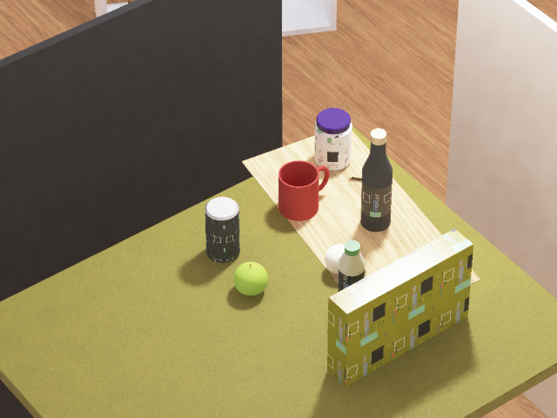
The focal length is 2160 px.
Q: How far is the can at 222,230 from me, looking through this camera? In metres, please. Just the number.
A: 4.1
Q: How far back from the lens is the jar at 333,138? In metres, please. Just the number.
A: 4.3
Q: From the camera, how far is the bottle at 351,265? In metres, please. Just the number.
A: 4.0
Q: Is point 340,178 more distant from the camera than 1.8 metres?
A: Yes.
Q: How much extra depth does point 45,10 have over point 436,279? In metres, please. Just the number.
A: 2.1
Q: The jar at 333,138 is how far from the can at 222,230? In metres, please. Just the number.
A: 0.3
